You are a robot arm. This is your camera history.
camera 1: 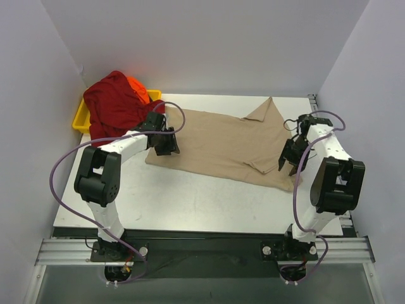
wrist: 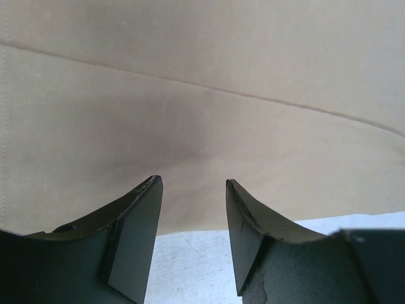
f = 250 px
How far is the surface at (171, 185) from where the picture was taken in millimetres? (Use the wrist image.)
Roughly 190 mm.
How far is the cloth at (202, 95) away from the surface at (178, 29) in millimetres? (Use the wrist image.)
~44 mm
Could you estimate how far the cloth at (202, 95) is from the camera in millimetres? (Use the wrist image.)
It's about 172 mm away.
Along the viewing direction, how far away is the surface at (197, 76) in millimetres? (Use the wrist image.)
Approximately 165 mm.
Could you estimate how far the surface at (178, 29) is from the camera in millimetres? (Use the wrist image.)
Looks like 150 mm.
